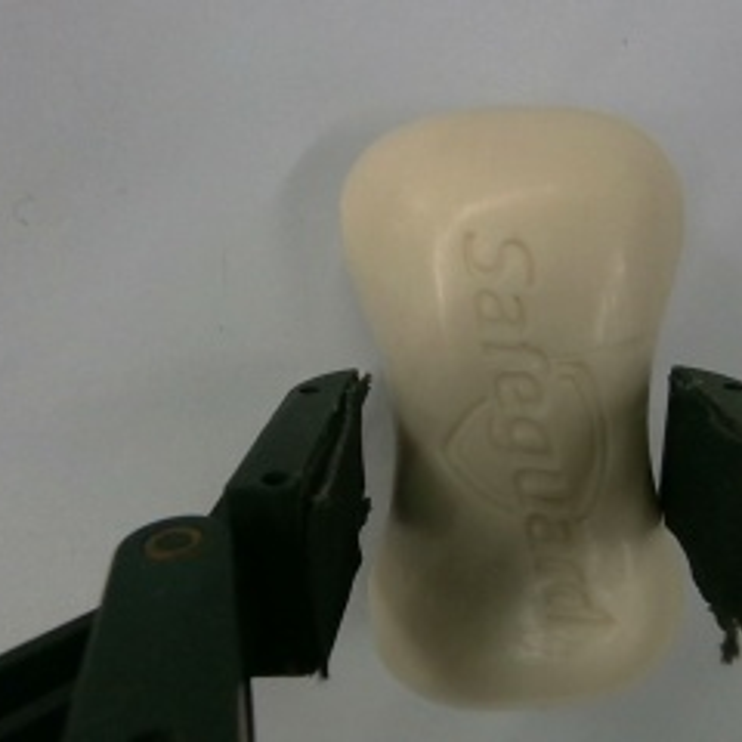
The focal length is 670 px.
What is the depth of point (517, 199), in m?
0.082
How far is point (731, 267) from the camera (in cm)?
12.7
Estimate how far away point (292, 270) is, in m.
0.119
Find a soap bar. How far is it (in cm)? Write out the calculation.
Pixel: (511, 217)
Edge pixels: (503, 108), (548, 703)
Size in pixels = sqrt((548 - 503)**2 + (703 - 108)**2) = 597 px
True size ~ 7.9 cm
Distance = focal length * true size / size in pixels = 670 * 7.9 / 597 = 8.9 cm
